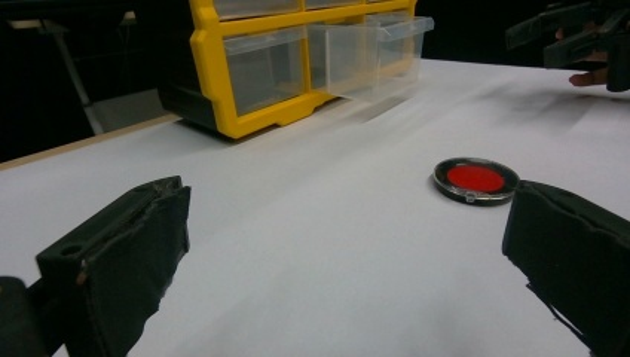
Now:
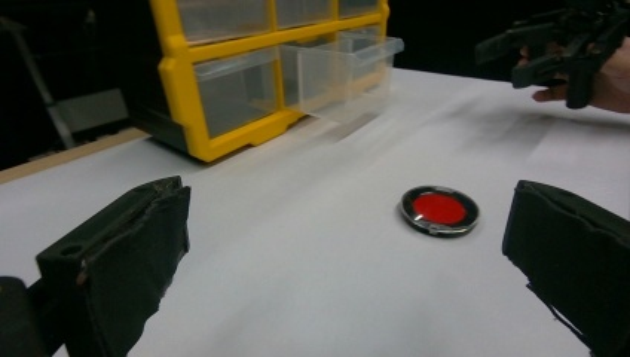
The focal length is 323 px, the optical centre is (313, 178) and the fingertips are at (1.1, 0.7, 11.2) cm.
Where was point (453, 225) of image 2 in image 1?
[492, 192]
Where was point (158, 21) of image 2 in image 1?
out of view
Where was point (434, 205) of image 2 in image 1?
[470, 175]
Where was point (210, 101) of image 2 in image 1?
[238, 78]
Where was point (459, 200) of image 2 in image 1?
[497, 170]
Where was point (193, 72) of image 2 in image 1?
[223, 46]
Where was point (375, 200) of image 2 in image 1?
[405, 172]
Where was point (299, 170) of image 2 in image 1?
[326, 146]
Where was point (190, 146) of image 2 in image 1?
[218, 121]
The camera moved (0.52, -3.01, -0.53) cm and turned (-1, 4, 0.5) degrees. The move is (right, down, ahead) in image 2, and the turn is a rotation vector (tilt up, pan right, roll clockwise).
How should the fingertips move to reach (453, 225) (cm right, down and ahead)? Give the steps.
Match in image 1: (492, 192)
Lens distortion: small
Without the rotation = (492, 192) rotated by (1, -4, -0.5) degrees = (464, 185)
Shift in y = 185 − 225 = -40 px
Pixels from centre = 185 − 178 = 7 px
Depth = (focal length × move down − pixels from centre × move ahead) ÷ shift = (323 × (-3.01) − 7 × (-0.53)) ÷ (-40) = (-972.23 − (-3.71)) ÷ (-40) = -968.52 ÷ (-40) = 24.2 cm
Right of the camera = (x − centre x) × depth ÷ focal length = (453 − 313) × 24.2 ÷ 323 = 10.5 cm
Down from the camera = (y − centre y) × depth ÷ focal length = (225 − 178) × 24.2 ÷ 323 = 3.5 cm
From the fingertips = (right, down, depth) − fingertips = (10.5, 3.5, 24.2) − (1.1, 0.7, 11.2) = (9.4, 2.8, 13.0) cm
If I closed now, would that point be between the fingertips? no
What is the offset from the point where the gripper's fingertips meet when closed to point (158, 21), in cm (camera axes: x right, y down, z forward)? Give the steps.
Match in image 1: out of view, so can't triangulate
Estimated depth ≈ 27.2 cm
Right of the camera ≈ -13.2 cm
Down from the camera ≈ -13.3 cm
From the fingertips = (right, down, depth) − fingertips = (-13.2, -13.3, 27.2) − (1.1, 0.7, 11.2) = (-14.3, -14.0, 16.0) cm
If I closed now, would that point be between the fingertips? no
